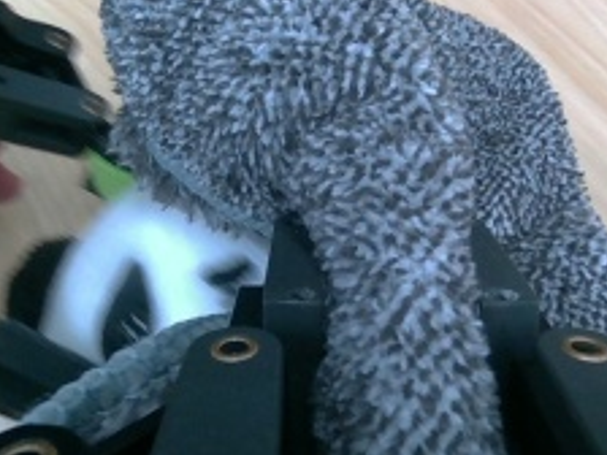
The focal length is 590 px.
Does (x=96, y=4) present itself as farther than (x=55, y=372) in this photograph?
Yes

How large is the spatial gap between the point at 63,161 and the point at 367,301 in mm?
200

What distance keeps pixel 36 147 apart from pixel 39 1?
0.439ft

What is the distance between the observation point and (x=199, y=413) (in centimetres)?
6.2

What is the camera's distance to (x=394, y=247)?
7.9 cm

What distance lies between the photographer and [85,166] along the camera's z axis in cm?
24.0

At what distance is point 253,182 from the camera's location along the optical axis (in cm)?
9.8

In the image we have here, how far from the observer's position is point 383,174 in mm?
85

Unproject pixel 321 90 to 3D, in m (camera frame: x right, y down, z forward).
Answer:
(0.003, -0.022, 0.093)

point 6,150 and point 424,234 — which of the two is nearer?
point 424,234

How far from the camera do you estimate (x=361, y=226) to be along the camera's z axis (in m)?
0.082

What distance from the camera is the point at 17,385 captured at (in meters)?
0.137

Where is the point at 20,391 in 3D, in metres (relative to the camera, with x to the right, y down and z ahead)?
(-0.065, 0.038, 0.138)

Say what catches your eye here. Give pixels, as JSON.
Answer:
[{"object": "cloth", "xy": [296, 71]}, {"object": "panda", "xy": [112, 285]}]

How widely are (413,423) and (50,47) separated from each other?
0.519ft

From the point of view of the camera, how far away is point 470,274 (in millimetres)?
79
